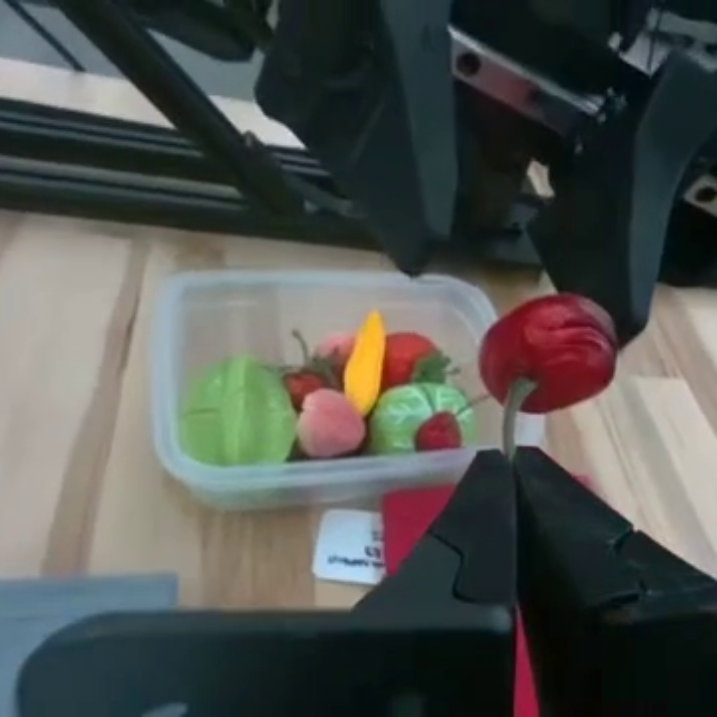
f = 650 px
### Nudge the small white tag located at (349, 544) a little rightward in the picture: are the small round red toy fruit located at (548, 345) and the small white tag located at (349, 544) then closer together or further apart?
Closer together.

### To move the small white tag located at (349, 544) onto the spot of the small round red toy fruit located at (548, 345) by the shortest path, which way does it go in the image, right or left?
Right.

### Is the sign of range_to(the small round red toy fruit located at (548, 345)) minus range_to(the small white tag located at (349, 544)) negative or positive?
Negative.

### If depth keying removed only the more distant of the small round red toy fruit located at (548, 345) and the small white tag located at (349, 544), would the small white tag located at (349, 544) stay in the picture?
No.

